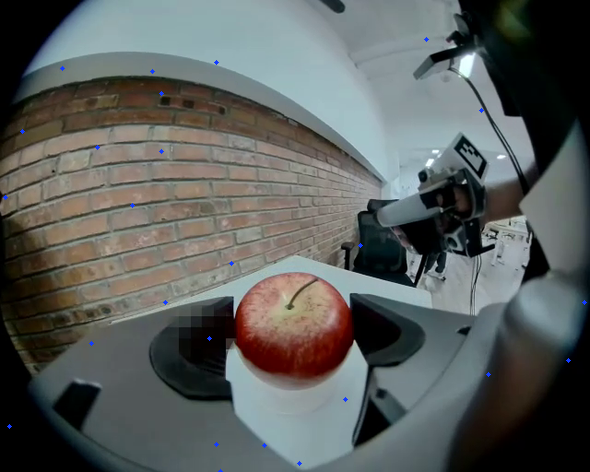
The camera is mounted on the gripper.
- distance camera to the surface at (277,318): 60mm
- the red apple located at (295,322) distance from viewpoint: 58mm
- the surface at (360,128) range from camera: 936mm
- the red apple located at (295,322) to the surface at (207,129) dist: 541mm
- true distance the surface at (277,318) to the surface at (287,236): 600mm
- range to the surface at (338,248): 1133mm
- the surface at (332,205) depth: 958mm
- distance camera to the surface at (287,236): 658mm
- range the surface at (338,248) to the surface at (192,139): 1138mm
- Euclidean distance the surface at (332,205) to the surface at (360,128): 734mm
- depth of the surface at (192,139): 312mm
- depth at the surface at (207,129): 336mm
